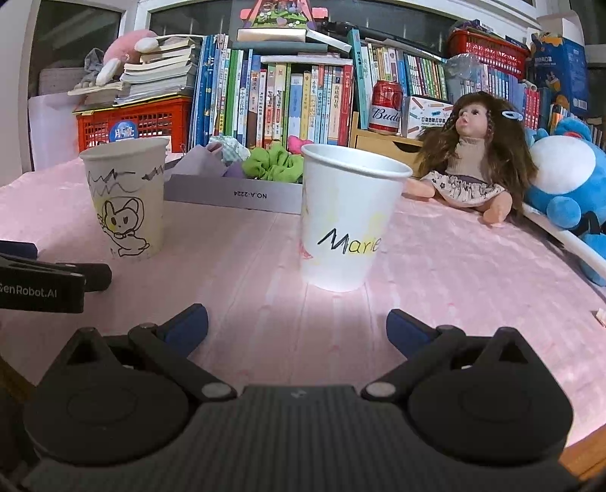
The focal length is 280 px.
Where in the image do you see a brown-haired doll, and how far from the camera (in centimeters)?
(474, 163), 39.0 centimeters

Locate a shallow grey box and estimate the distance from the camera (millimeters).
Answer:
(231, 193), 302 millimeters

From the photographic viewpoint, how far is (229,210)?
30.1 centimetres

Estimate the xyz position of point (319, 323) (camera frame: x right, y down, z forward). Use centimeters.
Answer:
(1.1, 4.8, 16.1)

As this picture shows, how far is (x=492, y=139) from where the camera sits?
14.25 inches

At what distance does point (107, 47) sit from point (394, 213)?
0.982 meters

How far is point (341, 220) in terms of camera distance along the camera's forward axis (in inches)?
6.53

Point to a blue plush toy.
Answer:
[568, 182]

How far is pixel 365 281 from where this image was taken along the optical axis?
201 mm

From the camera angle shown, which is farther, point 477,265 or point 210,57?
point 210,57

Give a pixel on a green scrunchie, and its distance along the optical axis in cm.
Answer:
(273, 163), 33.1 cm

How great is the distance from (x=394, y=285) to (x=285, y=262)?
0.280 feet

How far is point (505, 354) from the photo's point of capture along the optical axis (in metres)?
0.067

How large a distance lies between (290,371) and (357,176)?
0.107m

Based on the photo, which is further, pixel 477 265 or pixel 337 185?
pixel 477 265

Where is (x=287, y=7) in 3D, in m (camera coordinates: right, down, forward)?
(-0.031, -0.577, 0.516)

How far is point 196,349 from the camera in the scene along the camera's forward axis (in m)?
0.132

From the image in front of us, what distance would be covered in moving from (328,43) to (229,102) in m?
0.259

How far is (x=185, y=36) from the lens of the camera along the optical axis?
50.3 cm

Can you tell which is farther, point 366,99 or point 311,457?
point 366,99

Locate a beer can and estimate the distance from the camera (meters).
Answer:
[386,108], 0.510 meters

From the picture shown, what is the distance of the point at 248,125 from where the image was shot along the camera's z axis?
0.595 meters
